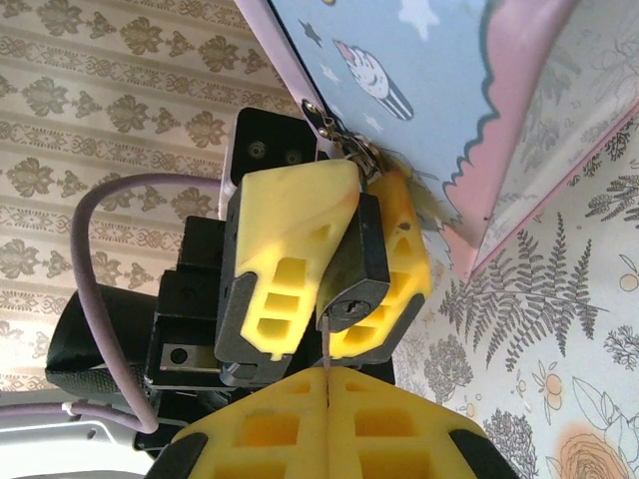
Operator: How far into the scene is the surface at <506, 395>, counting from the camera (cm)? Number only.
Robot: 23.8
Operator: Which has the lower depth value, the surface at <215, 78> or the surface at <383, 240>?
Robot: surface at <383, 240>
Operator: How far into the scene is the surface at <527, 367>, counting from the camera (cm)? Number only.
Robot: 22.5
